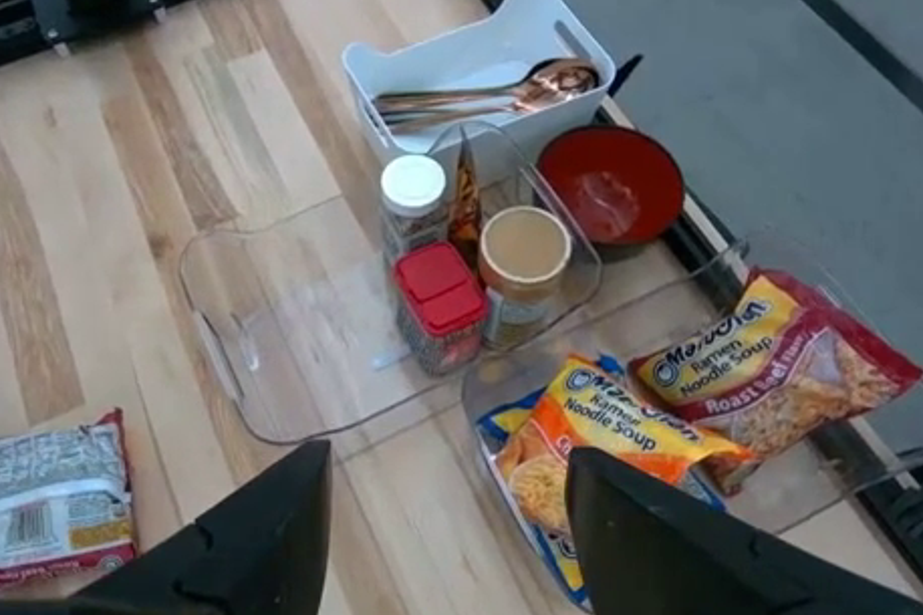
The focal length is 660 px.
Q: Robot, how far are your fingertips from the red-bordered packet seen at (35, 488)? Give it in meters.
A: 0.432 m.
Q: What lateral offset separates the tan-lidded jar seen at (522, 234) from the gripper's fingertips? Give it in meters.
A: 0.075 m to the right.
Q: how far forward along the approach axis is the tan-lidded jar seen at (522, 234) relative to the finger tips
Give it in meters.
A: 0.337 m.
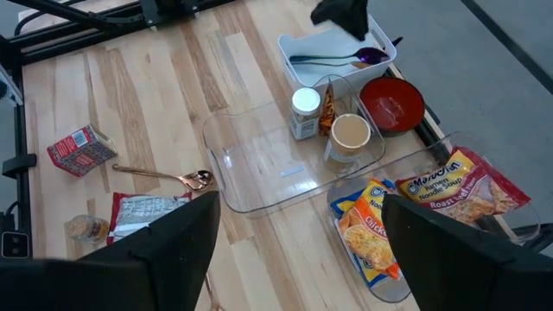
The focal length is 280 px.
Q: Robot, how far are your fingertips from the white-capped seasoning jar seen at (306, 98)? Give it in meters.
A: 0.361 m.
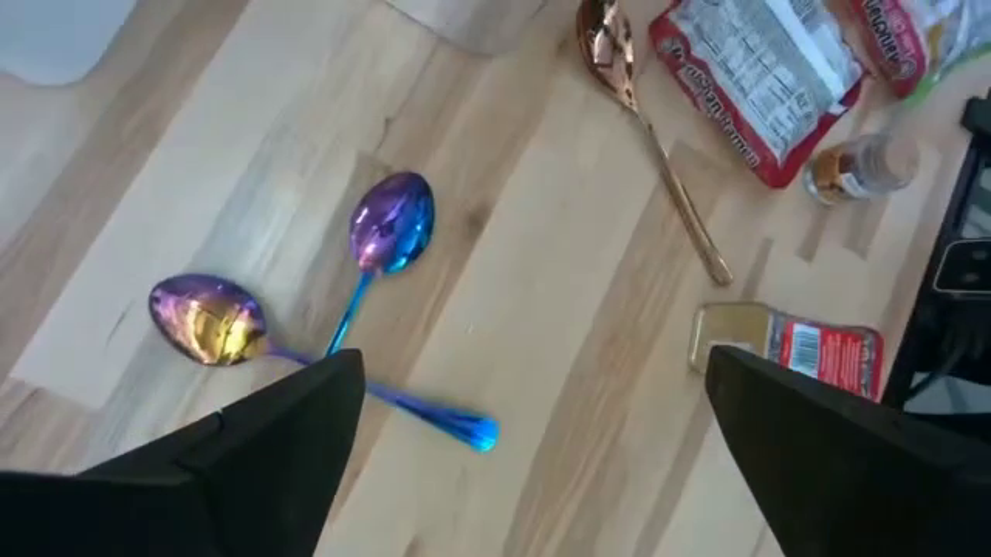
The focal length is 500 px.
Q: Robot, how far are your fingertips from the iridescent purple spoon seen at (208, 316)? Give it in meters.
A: 0.211 m.
